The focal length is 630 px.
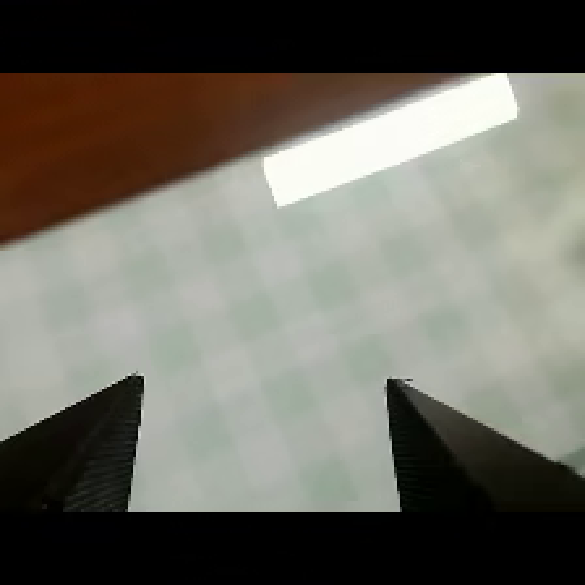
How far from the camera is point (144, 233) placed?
60.1 cm

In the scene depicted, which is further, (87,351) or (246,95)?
(246,95)

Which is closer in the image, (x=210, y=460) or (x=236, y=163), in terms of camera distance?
(x=210, y=460)

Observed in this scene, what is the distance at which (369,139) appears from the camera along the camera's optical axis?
64.4 cm

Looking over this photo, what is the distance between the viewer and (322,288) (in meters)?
0.582

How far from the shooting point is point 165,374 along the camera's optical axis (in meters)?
0.547

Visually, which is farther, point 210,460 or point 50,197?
point 50,197

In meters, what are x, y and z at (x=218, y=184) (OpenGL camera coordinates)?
(-0.054, 0.118, -0.623)

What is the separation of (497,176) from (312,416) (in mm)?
311

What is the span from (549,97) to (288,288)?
0.358 meters

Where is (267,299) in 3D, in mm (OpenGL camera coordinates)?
(-5, 3, -577)

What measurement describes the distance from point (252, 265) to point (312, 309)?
0.233 ft

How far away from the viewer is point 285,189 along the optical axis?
2.037ft

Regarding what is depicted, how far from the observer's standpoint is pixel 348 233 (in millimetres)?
604

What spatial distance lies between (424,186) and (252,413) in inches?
11.21

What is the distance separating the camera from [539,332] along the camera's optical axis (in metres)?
0.568

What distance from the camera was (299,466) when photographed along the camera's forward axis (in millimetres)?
518

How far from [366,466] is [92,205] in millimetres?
364

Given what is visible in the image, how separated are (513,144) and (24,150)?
1.668ft

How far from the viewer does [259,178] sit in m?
0.626

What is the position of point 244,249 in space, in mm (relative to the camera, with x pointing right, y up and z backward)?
(-27, 50, -596)
